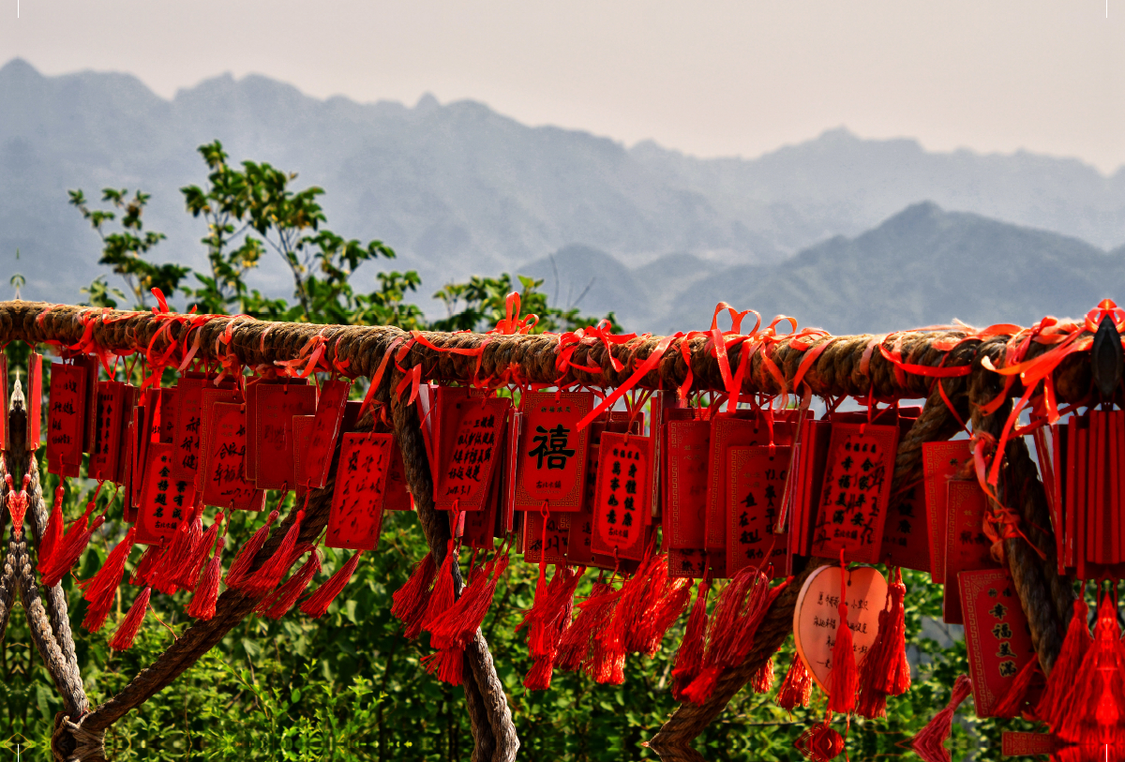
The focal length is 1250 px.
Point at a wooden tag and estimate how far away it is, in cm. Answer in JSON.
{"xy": [994, 635], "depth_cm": 87.9}
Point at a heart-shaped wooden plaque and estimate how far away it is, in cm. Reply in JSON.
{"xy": [827, 616], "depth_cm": 96.1}
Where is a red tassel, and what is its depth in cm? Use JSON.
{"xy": [843, 656], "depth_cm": 94.3}
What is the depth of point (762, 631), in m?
1.010
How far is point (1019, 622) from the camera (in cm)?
88.1
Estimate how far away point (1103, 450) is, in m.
0.835
